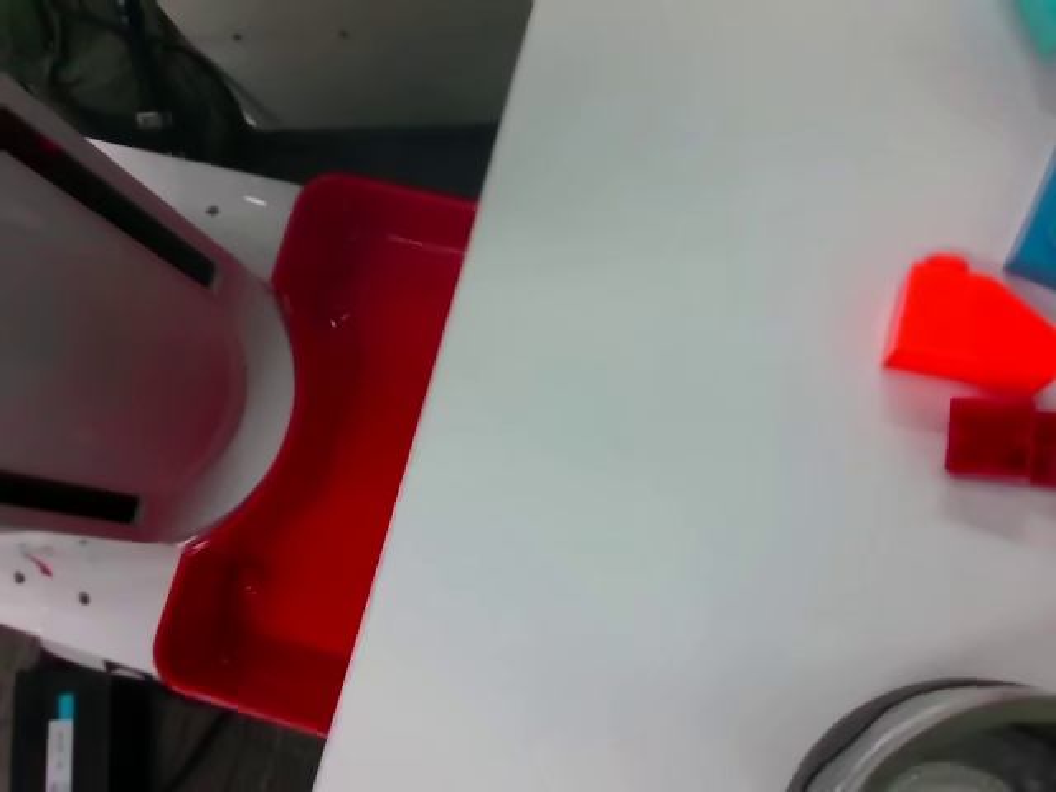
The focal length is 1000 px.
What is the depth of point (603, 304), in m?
0.231
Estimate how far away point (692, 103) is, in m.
0.237
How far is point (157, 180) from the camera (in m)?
0.804
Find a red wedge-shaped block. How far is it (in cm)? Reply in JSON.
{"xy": [974, 327], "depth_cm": 20.6}
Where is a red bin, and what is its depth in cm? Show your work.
Pixel: (330, 528)
Edges: (235, 707), (389, 185)
Size in the image = √((389 - 235)² + (707 - 185)²) = 544 px
Actual size ≈ 35.9 cm
Depth = focal length · actual size / size in the image = 1000 · 35.9 / 544 = 66.0 cm
